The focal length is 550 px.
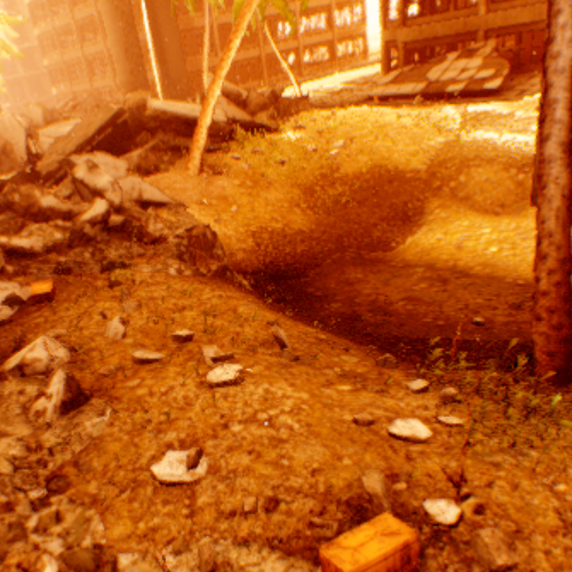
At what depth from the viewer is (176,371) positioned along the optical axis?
281 inches

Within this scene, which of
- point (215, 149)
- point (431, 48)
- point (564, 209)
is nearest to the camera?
point (564, 209)

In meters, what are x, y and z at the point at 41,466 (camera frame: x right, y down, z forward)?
(-2.72, 2.02, 5.61)

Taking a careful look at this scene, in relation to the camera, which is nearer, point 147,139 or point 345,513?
point 345,513

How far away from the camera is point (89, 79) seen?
57.2 metres

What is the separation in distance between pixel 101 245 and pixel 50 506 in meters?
7.54

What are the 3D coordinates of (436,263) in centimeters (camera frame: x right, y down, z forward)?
(401, -49, 1570)

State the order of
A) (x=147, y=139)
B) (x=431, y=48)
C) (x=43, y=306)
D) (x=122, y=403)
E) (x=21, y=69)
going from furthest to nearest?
1. (x=21, y=69)
2. (x=431, y=48)
3. (x=147, y=139)
4. (x=43, y=306)
5. (x=122, y=403)

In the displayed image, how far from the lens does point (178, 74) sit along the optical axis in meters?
34.7

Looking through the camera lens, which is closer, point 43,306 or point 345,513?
point 345,513

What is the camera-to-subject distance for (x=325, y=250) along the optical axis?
54.6 feet

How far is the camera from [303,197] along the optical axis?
18446mm

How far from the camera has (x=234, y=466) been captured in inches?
214

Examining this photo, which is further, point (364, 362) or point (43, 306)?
point (43, 306)

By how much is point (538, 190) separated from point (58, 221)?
961 cm

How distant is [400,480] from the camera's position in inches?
206

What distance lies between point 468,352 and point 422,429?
451 cm

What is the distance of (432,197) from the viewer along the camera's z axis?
20.1 metres

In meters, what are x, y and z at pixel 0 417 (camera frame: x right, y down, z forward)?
(-3.58, 1.65, 6.35)

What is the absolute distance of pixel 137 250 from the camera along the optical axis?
12534 millimetres

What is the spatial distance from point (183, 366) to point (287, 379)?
144 centimetres

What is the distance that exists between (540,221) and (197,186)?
11643mm

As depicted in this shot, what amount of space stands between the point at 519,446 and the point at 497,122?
71.0 ft
